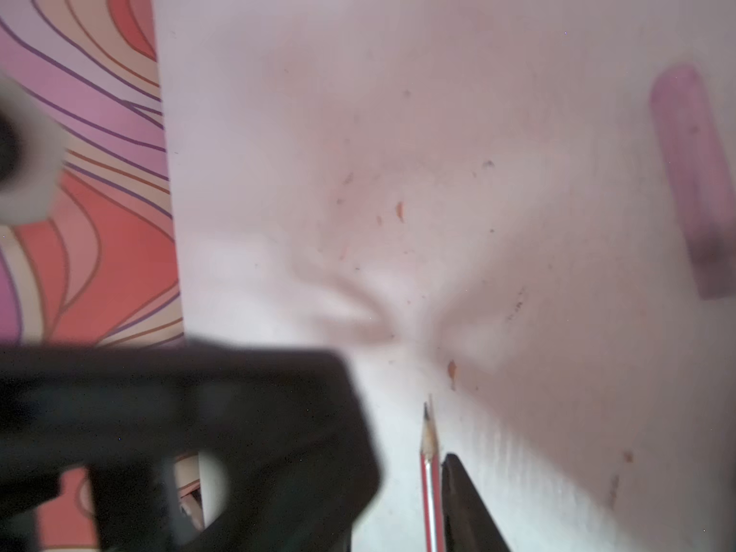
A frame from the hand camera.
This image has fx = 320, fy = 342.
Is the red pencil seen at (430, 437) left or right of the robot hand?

Confirmed: right.

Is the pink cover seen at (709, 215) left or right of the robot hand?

Confirmed: right.

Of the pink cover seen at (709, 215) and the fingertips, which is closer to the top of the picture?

The pink cover seen at (709, 215) is closer to the top edge than the fingertips.

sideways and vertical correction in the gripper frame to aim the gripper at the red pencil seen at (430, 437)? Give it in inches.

You'd move 0.4in to the right and 0.9in down.

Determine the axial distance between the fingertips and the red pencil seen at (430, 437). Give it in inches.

1.2in more.

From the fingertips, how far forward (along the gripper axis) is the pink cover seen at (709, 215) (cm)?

Still 1.2cm.

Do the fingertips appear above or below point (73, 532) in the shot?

In the shot, the fingertips are above point (73, 532).

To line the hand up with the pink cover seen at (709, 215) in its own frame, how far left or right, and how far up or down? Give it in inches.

It's 2.8in to the right and 2.7in up in the gripper's frame.

